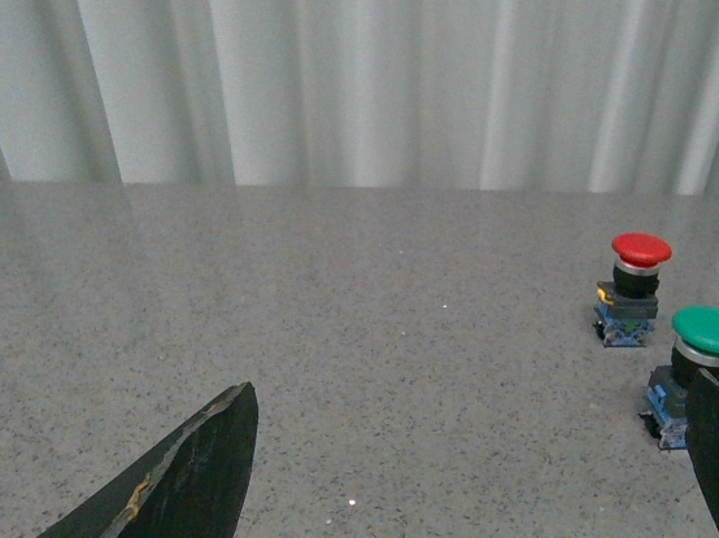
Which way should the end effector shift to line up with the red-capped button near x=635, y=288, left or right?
right
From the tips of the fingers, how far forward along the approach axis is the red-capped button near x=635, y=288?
approx. 22.4 centimetres
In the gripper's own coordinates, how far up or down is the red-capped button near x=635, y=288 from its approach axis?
10.6 centimetres down
